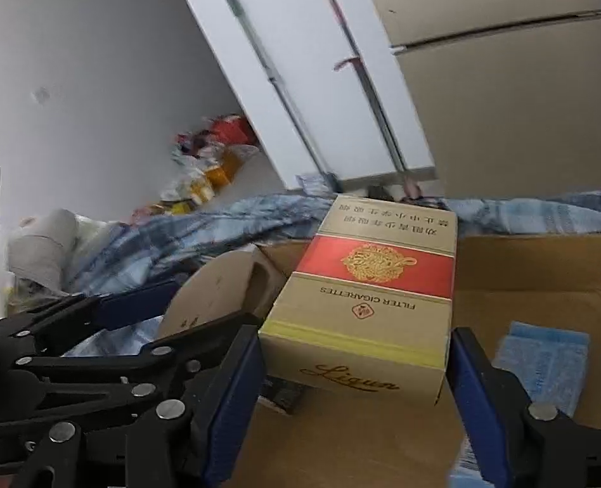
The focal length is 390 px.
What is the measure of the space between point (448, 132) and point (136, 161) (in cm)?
241.7

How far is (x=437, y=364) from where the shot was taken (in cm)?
9.9

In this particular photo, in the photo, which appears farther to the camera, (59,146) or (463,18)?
(59,146)

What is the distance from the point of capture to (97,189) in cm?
244.6

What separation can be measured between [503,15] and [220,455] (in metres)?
0.922

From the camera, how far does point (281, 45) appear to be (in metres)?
1.497

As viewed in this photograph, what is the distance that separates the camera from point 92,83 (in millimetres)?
2342

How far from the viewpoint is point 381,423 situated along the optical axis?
0.183 metres

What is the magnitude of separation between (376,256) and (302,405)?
0.122m

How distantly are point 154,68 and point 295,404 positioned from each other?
317.6 centimetres

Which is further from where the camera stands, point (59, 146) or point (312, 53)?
point (59, 146)

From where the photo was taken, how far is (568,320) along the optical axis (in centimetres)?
16.5

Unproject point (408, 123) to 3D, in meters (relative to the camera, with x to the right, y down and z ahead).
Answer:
(0.443, -0.505, 1.525)

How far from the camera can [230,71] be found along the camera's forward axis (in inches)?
66.52

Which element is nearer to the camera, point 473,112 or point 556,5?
point 556,5

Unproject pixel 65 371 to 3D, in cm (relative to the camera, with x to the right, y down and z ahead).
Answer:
(-9.0, 4.8, 12.2)

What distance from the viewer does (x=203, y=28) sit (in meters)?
1.571

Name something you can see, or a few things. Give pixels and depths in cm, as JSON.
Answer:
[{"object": "gold-and-red cigarette carton", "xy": [365, 293], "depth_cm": 12.5}, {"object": "light blue packet", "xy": [542, 369], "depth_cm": 13.6}]
